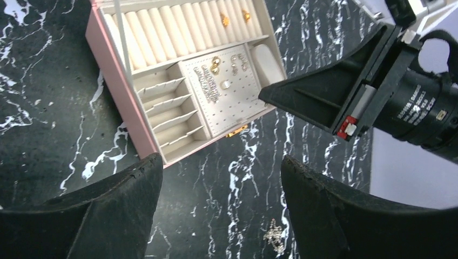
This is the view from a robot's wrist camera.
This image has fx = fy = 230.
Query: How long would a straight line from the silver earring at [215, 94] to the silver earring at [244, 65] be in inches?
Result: 2.7 inches.
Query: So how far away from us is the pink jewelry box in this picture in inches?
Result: 9.9 inches.
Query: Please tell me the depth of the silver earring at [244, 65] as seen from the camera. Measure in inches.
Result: 12.6 inches.
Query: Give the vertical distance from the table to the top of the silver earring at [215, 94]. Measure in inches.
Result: 3.1 inches.
